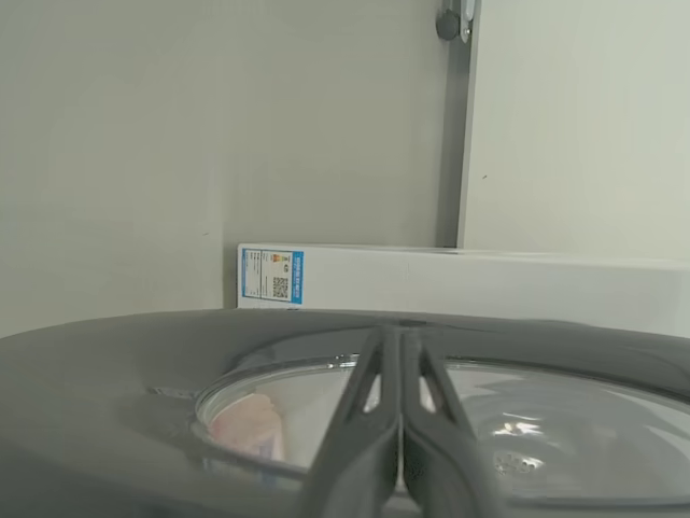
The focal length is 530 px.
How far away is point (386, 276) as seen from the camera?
21.41 inches

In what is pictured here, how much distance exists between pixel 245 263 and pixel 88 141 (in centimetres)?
21.0

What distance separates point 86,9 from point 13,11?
77mm

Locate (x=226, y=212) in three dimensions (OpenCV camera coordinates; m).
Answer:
(-0.152, -0.059, 0.720)

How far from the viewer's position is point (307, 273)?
61.5 centimetres

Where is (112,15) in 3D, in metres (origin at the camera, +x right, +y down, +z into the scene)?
(-0.247, -0.261, 0.609)

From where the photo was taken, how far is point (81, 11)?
58.2 centimetres

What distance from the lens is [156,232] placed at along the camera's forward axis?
63.3 cm

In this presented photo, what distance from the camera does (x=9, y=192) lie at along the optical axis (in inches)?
20.00

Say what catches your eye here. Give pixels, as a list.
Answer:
- washing machine door (45, 415)

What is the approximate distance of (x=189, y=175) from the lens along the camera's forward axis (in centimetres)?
67.9

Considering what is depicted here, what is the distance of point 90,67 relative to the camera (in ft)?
1.920

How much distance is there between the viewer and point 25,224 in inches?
20.34
